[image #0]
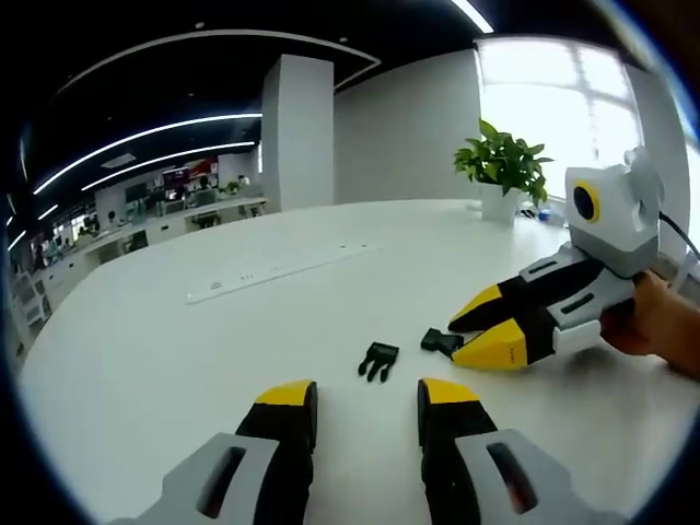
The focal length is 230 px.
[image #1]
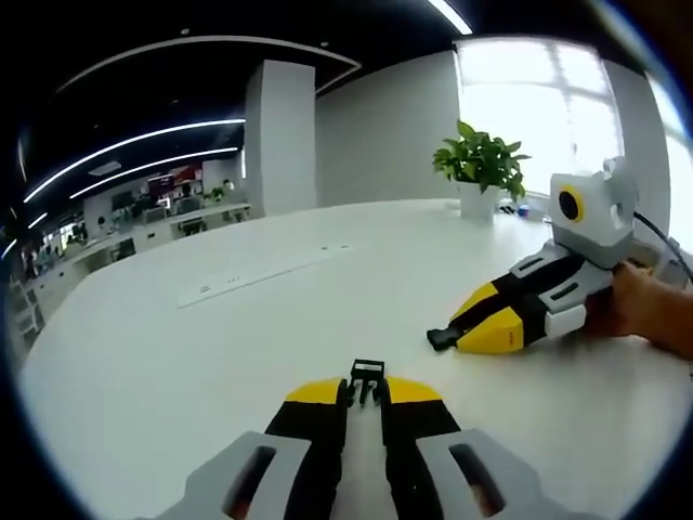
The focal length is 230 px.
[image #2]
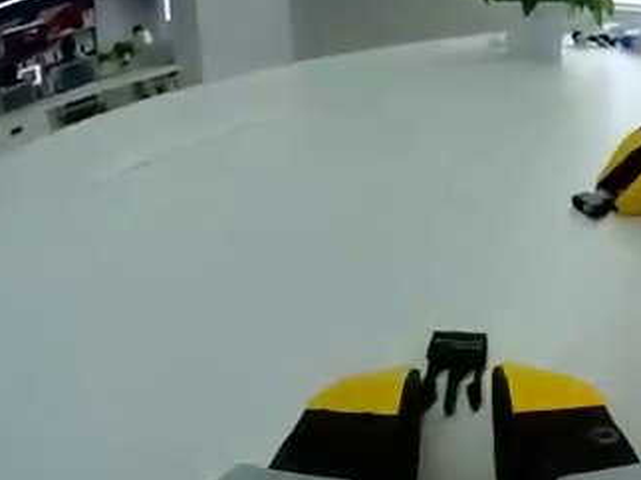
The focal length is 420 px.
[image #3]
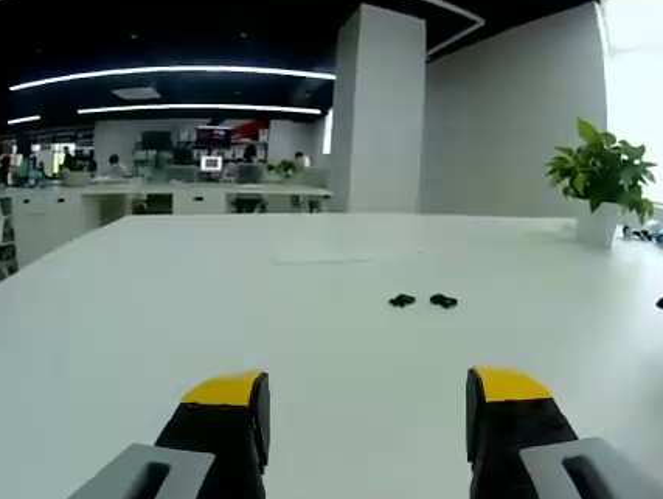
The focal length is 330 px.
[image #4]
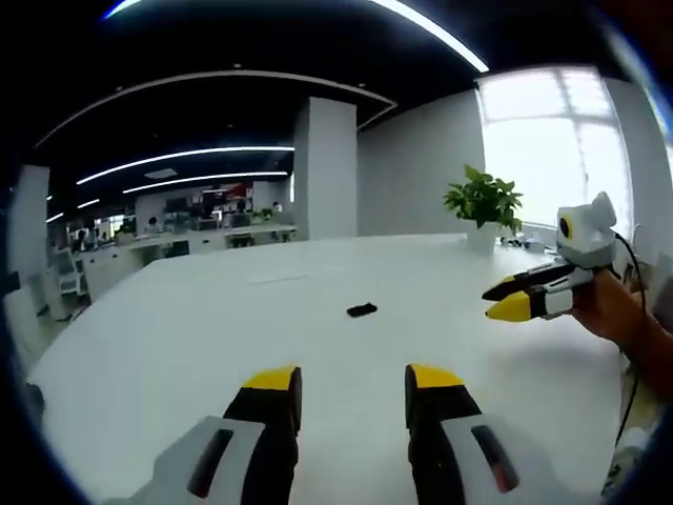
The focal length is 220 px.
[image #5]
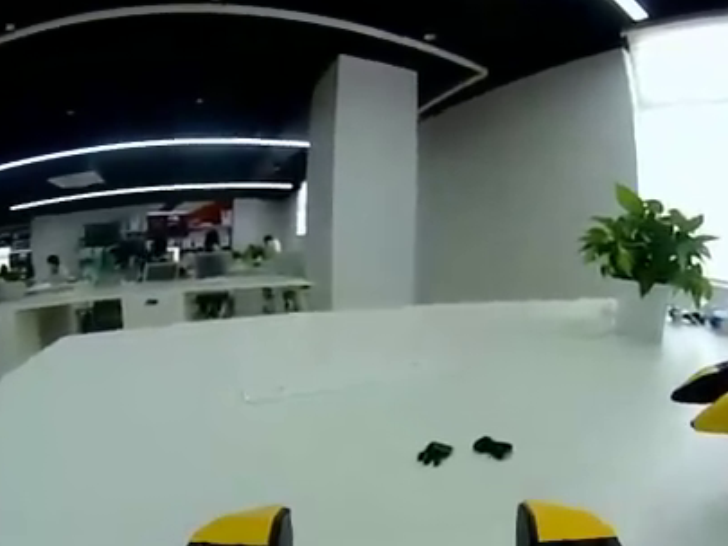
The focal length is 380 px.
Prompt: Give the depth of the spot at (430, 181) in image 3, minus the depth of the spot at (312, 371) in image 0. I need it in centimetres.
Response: 343.9 centimetres

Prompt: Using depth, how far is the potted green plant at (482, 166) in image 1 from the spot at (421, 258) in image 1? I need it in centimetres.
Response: about 51.4 centimetres

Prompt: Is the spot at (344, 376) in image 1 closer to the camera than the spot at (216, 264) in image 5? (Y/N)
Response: Y

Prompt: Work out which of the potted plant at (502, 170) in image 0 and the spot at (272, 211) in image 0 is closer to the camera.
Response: the potted plant at (502, 170) in image 0

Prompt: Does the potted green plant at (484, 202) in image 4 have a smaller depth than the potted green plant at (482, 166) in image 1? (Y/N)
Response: N

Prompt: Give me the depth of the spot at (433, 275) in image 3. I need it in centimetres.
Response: about 47.3 centimetres

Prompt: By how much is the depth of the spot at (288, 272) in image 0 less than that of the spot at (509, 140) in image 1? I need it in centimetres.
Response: 123.4 centimetres

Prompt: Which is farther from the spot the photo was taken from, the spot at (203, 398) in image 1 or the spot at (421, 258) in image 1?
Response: the spot at (421, 258) in image 1

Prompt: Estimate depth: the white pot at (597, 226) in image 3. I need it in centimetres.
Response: about 69.1 centimetres

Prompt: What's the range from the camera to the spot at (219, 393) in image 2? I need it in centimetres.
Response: about 14.7 centimetres

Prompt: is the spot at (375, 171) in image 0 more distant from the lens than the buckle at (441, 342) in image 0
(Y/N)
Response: Y

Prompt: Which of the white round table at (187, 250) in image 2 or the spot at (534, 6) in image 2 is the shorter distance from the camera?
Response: the white round table at (187, 250) in image 2

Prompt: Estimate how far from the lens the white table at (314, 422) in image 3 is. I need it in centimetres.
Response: about 18.3 centimetres

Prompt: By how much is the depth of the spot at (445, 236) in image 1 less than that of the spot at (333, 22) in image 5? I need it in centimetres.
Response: 169.2 centimetres

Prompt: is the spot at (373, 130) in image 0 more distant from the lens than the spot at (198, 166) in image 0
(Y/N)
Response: N

